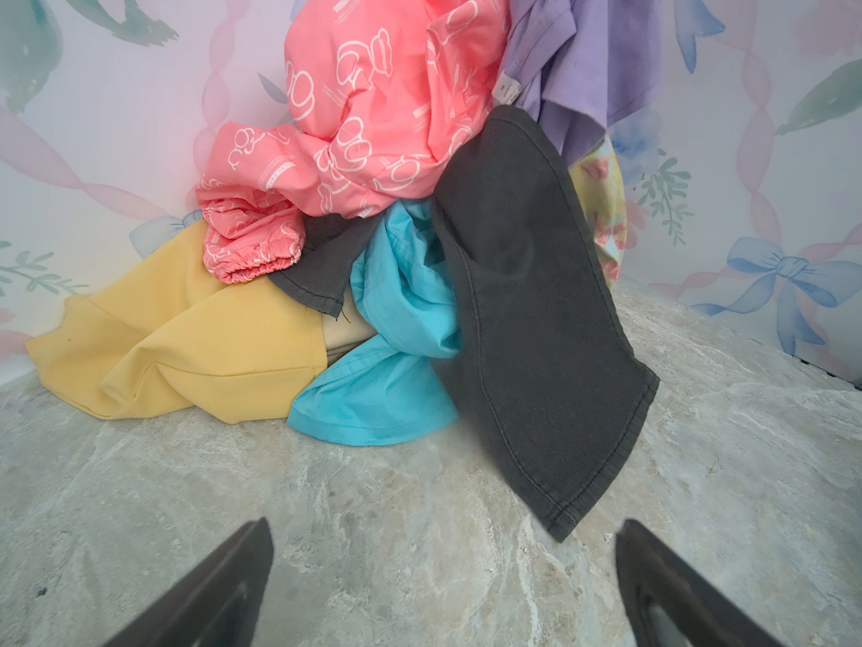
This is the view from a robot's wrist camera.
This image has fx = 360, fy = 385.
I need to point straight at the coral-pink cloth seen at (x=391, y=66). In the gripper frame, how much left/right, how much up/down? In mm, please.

The gripper should go 35 millimeters left and 133 millimeters up.

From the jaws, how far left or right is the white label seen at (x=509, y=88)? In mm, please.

Something like 55 millimeters right.

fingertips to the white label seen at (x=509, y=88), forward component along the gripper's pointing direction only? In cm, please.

The white label seen at (x=509, y=88): 26 centimeters.

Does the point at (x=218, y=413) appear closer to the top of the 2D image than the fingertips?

Yes.

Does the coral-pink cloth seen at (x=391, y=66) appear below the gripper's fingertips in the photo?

No.

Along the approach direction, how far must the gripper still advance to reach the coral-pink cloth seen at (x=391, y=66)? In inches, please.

Looks like 11 inches.

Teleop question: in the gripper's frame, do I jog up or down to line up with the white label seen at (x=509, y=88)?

In the end effector's frame, the vertical direction toward the white label seen at (x=509, y=88) is up.

